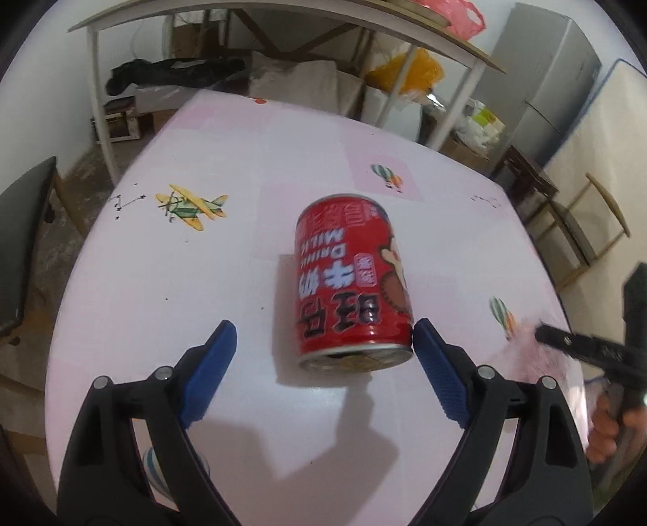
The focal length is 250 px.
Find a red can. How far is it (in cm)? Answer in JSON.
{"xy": [354, 307], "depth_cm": 10.4}
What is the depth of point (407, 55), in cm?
78.6
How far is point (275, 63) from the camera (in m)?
0.840
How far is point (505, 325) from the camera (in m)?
0.203
